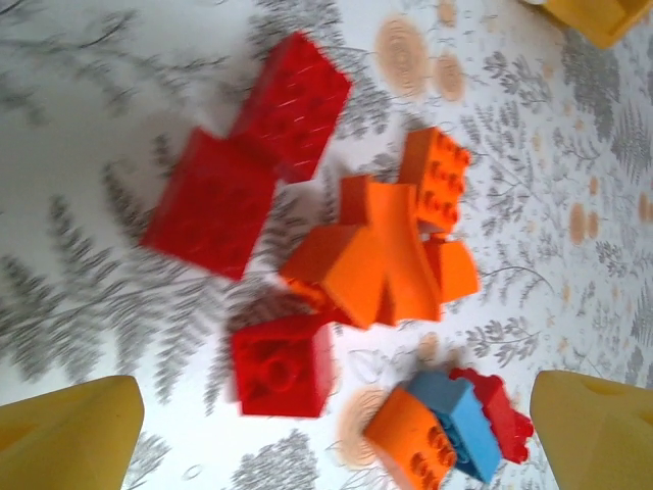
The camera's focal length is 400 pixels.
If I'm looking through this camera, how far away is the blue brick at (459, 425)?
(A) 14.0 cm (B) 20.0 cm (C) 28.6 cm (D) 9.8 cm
(B) 20.0 cm
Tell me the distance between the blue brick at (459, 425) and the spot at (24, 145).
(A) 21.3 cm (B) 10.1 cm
(A) 21.3 cm
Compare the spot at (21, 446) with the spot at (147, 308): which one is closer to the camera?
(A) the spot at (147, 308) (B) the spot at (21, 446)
(B) the spot at (21, 446)
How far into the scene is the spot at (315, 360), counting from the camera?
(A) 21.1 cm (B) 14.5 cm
(B) 14.5 cm
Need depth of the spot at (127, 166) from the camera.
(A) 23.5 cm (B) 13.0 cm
(B) 13.0 cm
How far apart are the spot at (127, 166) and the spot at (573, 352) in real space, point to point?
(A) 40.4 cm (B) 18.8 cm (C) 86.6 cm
(A) 40.4 cm
